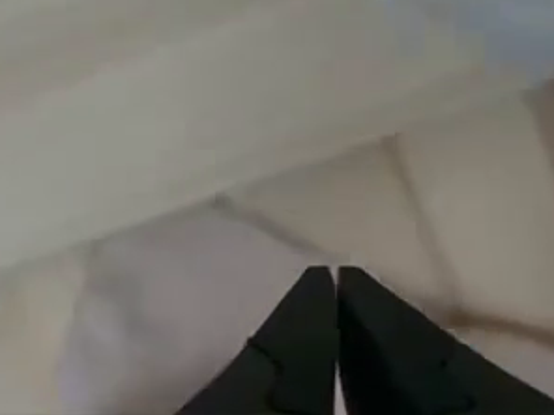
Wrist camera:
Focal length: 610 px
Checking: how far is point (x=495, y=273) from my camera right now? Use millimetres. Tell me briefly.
It's roughly 204 millimetres from the lens.
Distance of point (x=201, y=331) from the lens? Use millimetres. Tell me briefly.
217 millimetres.
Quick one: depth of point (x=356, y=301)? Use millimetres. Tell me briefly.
The camera is 90 millimetres from point (x=356, y=301).
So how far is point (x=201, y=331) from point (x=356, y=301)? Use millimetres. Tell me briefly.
It comes to 136 millimetres.
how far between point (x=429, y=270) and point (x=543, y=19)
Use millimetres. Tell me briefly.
Around 93 millimetres, point to point.
